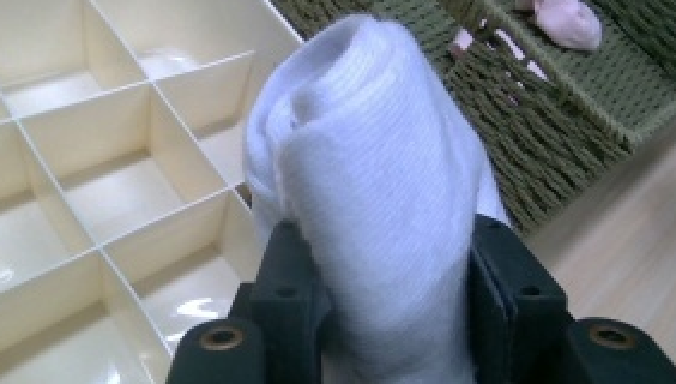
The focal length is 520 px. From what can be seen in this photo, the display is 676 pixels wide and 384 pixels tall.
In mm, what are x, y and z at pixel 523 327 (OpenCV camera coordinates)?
(26, 19, 71)

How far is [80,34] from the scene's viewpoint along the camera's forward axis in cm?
26.7

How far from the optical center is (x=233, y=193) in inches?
8.46

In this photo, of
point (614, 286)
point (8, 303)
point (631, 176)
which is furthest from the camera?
point (631, 176)

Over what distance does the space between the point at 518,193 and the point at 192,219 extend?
0.158 metres

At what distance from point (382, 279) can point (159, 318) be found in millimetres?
170

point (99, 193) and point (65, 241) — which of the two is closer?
point (65, 241)

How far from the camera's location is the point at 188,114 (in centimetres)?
26.9

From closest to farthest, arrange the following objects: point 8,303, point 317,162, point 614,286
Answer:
1. point 317,162
2. point 8,303
3. point 614,286

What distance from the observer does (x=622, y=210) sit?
38.6 cm

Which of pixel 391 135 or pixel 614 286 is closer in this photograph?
pixel 391 135

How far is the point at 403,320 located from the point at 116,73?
0.742 feet

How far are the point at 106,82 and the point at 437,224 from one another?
240mm

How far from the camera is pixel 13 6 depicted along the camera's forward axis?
234mm

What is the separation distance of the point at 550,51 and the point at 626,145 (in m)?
0.283

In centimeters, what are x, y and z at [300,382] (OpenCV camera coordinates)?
(-0.5, 2.7, 7.2)

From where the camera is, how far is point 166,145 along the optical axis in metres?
0.247

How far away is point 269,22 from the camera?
250 mm

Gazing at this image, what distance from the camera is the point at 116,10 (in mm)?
270

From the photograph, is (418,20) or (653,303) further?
(418,20)

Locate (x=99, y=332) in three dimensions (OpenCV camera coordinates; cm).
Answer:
(-9.9, 5.8, 21.1)

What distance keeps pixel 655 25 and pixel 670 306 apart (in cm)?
30.6

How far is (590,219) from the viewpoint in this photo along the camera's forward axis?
1.202 ft
